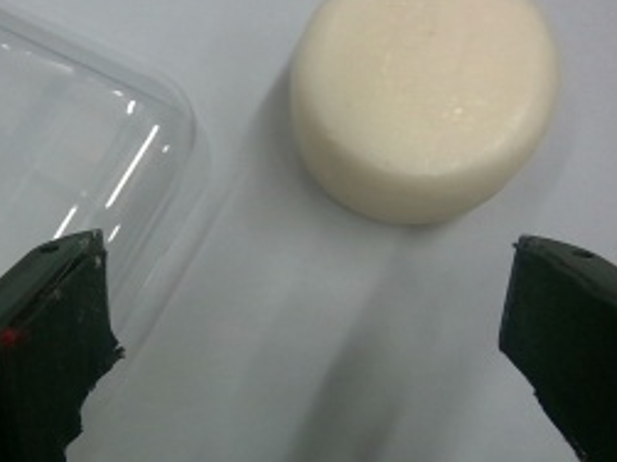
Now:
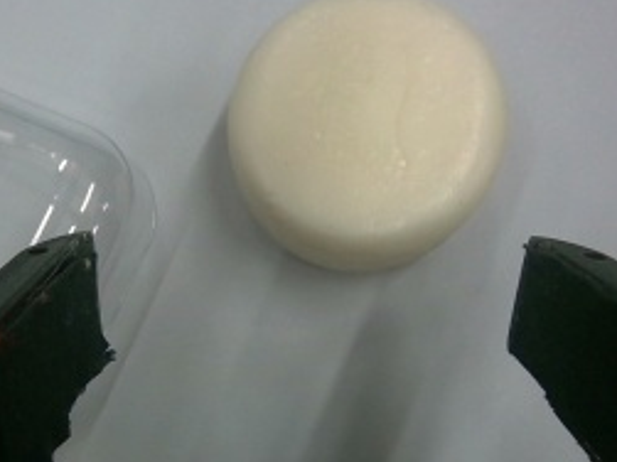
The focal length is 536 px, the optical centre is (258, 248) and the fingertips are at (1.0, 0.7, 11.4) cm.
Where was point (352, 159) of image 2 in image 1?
[412, 103]
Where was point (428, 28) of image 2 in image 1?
out of view
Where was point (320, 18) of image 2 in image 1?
out of view
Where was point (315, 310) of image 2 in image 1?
[357, 263]
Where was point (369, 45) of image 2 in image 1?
[434, 3]
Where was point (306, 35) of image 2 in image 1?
out of view
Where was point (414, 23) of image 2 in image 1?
out of view
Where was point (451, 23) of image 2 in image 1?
out of view
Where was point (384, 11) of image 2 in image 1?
out of view
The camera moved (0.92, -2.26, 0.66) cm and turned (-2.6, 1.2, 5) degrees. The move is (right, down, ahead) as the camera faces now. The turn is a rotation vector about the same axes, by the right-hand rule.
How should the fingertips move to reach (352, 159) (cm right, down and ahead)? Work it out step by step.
Match in image 1: (412, 103)
Lens distortion: small
With the camera's turn undone = (412, 103) rotated by (2.6, -1.2, -5) degrees = (388, 65)
Disparity in y = 65 - 159 = -94 px
Pixels from centre = 65 - 248 = -183 px
Depth = (focal length * move down - pixels from centre * move ahead) / disparity = (536 * (-2.26) - (-183) * 0.66) / (-94) = (-1211.36 - (-120.78)) / (-94) = -1090.58 / (-94) = 11.6 cm
Right of the camera = (x - centre x) * depth / focal length = (352 - 258) * 11.6 / 536 = 2.0 cm
Down from the camera = (y - centre y) * depth / focal length = (159 - 248) * 11.6 / 536 = -1.9 cm
Offset = (right, down, depth) - fingertips = (2.0, -1.9, 11.6) - (1.0, 0.7, 11.4) = (1.0, -2.6, 0.2) cm
Between the fingers? no
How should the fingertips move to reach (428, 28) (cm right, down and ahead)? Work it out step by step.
Match in image 1: out of view, so can't triangulate
Estimated depth ~ 11.9 cm
Right of the camera = (x - centre x) * depth / focal length = (428 - 258) * 11.9 / 536 = 3.8 cm
Down from the camera = (y - centre y) * depth / focal length = (28 - 248) * 11.9 / 536 = -4.9 cm
Offset = (right, down, depth) - fingertips = (3.8, -4.9, 11.9) - (1.0, 0.7, 11.4) = (2.8, -5.6, 0.5) cm
Between the fingers? no
